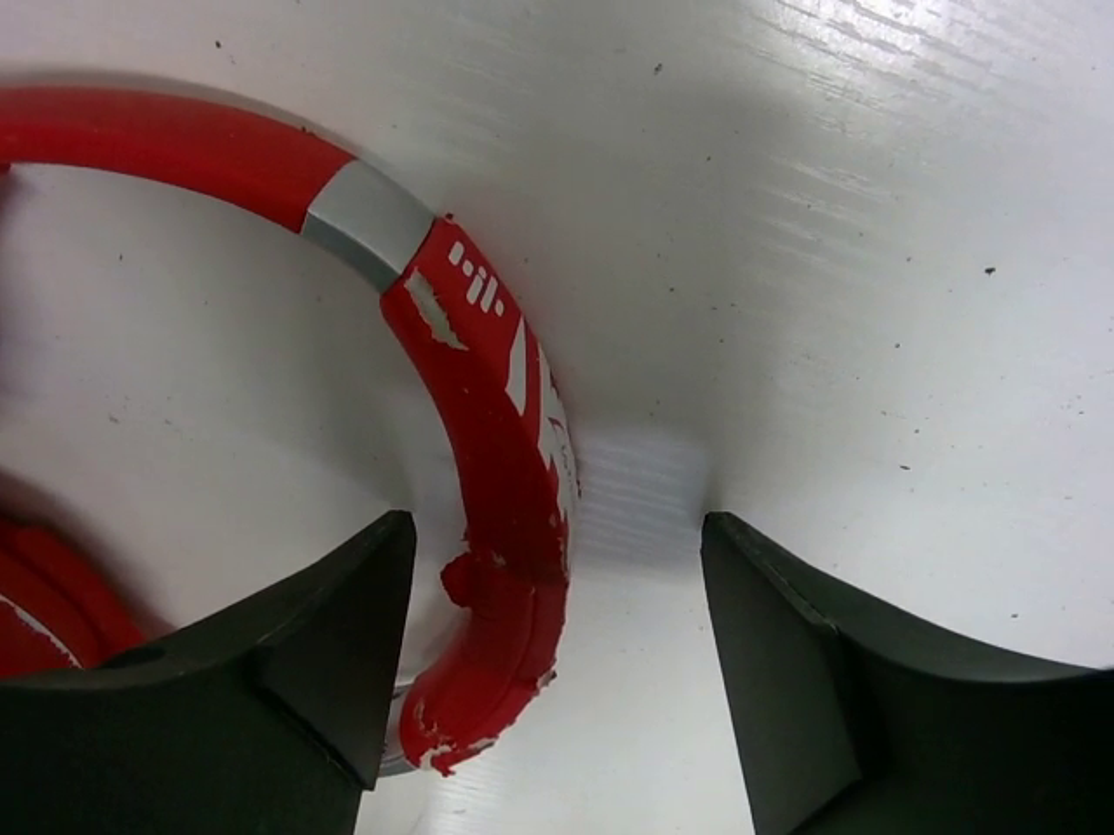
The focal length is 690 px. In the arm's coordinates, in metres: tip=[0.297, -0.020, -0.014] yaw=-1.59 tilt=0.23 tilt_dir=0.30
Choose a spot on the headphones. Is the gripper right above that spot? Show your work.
Headphones: pixel (446, 305)
Spot straight below the gripper: (556, 525)
Error right in the picture: about -0.013 m
Error up in the picture: about 0.062 m
Picture right, in the arm's axes = (cos(yaw), sin(yaw)) = (cos(-1.59), sin(-1.59)) = (-0.019, -1.000)
Picture up, in the arm's axes = (-sin(yaw), cos(yaw)) = (1.000, -0.019)
Move = error right * picture right + error up * picture up = -0.013 * (-0.019, -1.000) + 0.062 * (1.000, -0.019) = (0.062, 0.012) m
New position = tip + move = (0.297, -0.020) + (0.062, 0.012) = (0.359, -0.008) m
Distance to move = sqrt(0.062^2 + 0.012^2) = 0.063 m
Lined up (within 0.02 m)? 0.063 >= 0.02, so no
